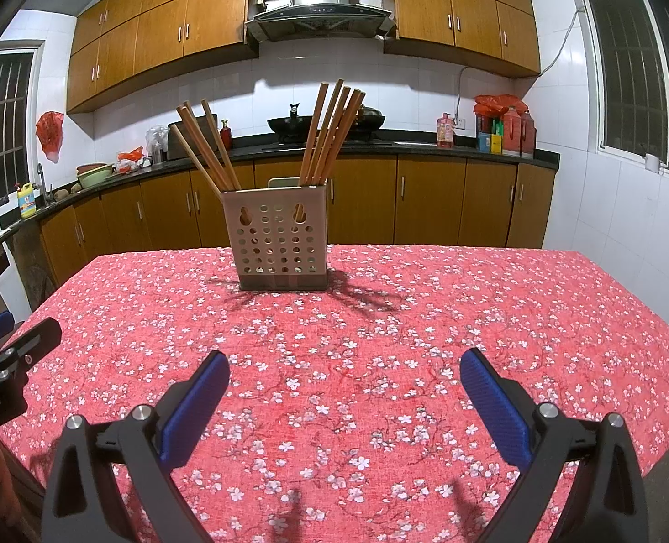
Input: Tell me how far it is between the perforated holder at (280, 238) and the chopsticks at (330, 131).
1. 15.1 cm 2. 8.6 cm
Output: 1
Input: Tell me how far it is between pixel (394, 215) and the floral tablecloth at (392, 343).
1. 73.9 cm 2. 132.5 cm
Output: 2
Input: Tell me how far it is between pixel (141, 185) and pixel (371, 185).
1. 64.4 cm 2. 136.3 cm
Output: 2
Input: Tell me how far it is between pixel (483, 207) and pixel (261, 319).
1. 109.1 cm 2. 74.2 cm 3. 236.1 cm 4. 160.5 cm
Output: 4
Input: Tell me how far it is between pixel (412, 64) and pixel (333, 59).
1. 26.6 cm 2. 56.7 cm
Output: 2
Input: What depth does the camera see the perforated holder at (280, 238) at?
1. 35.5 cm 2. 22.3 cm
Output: 1
